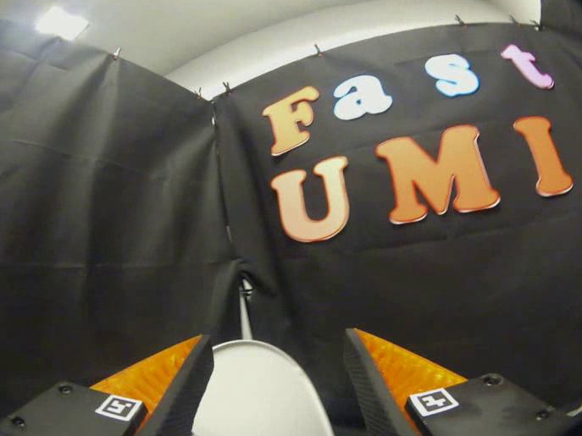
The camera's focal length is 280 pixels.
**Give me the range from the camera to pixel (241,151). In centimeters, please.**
145.1 cm.

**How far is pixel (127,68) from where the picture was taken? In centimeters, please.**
104.2 cm.

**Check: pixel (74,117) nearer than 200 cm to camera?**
Yes.

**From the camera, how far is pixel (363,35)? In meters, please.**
1.284 m.

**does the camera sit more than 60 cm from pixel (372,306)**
Yes.

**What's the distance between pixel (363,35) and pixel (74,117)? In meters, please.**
1.591 m.

